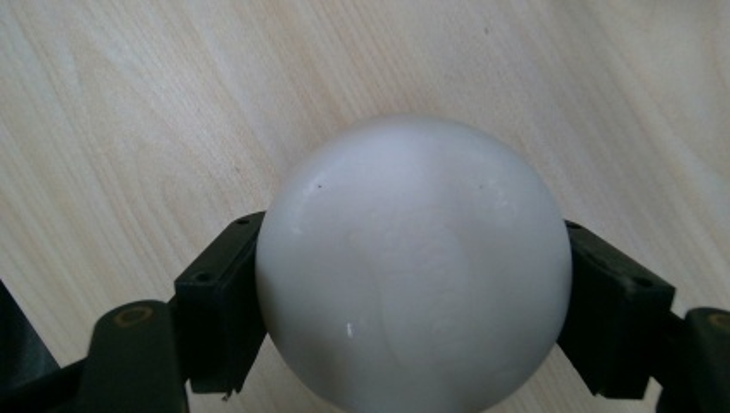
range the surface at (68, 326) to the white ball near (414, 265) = 139 mm
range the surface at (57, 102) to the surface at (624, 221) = 197 mm
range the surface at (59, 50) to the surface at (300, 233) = 119 mm
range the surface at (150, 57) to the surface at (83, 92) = 26 mm
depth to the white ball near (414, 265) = 66 mm
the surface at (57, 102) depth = 125 mm
